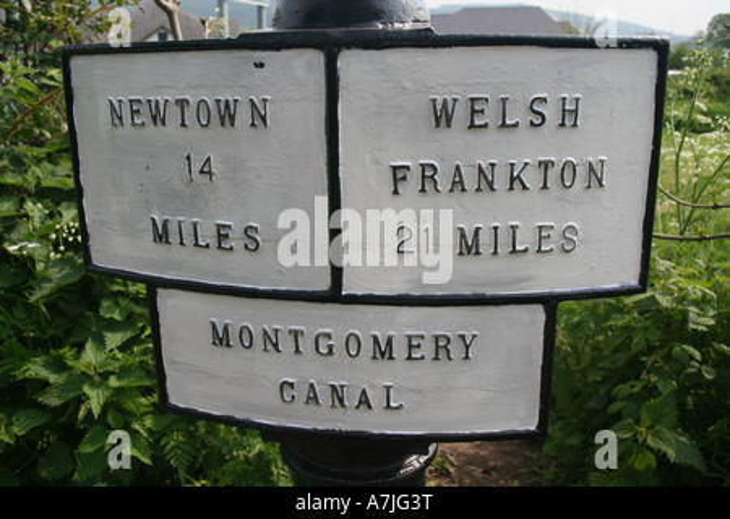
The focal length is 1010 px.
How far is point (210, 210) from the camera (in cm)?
103.5
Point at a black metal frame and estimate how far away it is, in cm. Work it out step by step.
Location: (331, 137)
Edge pixels: (73, 132), (657, 171)
Size in pixels = sqrt((657 - 73)**2 + (171 - 132)**2) = 585 px
True size ~ 55.9 cm
Depth = focal length * true size / size in pixels = 1010 * 55.9 / 585 = 96.5 cm
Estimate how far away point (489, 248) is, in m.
1.008
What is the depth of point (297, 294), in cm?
103.1
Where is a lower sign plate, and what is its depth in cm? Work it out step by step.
Location: (354, 367)
Edge pixels: (159, 354), (545, 377)
Size in pixels = sqrt((545 - 159)**2 + (377 - 354)**2) = 387 px
True size ~ 41.2 cm
Depth = focal length * true size / size in pixels = 1010 * 41.2 / 387 = 107.5 cm
